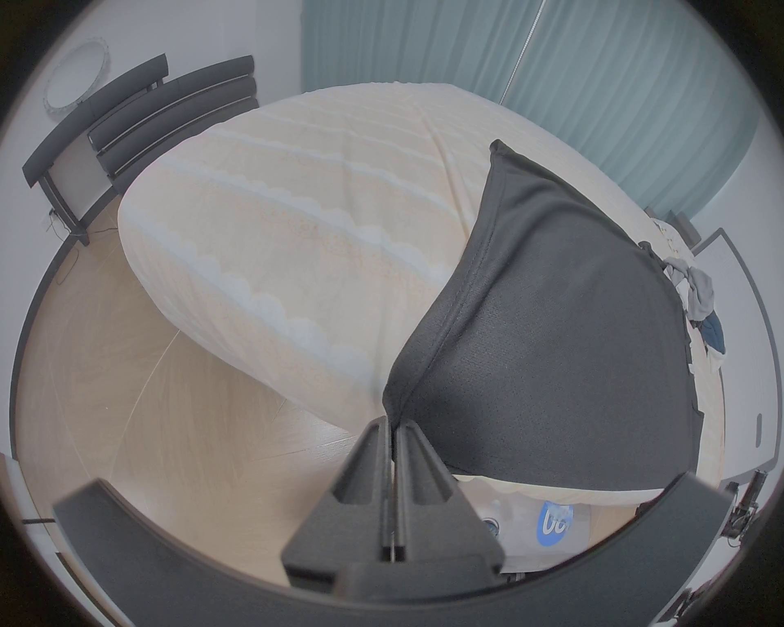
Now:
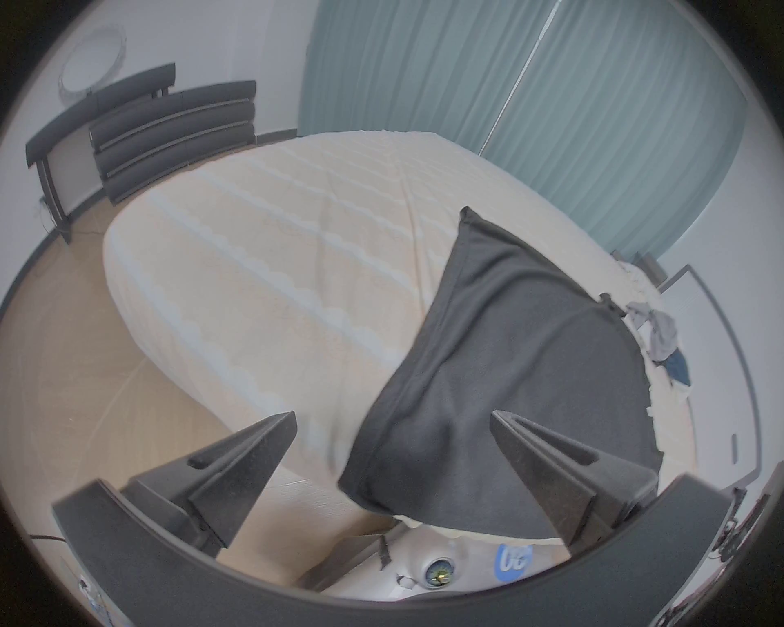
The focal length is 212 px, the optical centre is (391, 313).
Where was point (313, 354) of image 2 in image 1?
[348, 272]
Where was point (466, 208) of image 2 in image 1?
[496, 141]
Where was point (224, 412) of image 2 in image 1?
[249, 351]
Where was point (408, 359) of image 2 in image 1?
[457, 274]
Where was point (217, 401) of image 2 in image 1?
[240, 338]
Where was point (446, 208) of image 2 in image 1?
[474, 143]
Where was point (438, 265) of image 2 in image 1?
[475, 191]
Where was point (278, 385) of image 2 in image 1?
[309, 307]
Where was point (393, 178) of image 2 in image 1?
[414, 117]
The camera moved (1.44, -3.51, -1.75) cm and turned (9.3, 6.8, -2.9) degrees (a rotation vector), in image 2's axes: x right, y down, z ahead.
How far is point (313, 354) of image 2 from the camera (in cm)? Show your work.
In image 1: (348, 272)
Lens distortion: small
Without the rotation = (348, 272) rotated by (-9.3, -6.8, 2.9) degrees = (323, 303)
Parallax in y = 303 - 354 = -51 px
Pixels from centre = 303 - 313 = -10 px
Depth = (focal length * move down - pixels from centre * move ahead) / parallax = (212 * (-3.51) - (-10) * (-1.75)) / (-51) = (-744.12 - 17.5) / (-51) = -761.62 / (-51) = 14.9 cm
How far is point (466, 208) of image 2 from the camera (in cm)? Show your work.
In image 1: (496, 141)
Lens distortion: too large to triangulate
Estimated depth ~ 34.6 cm
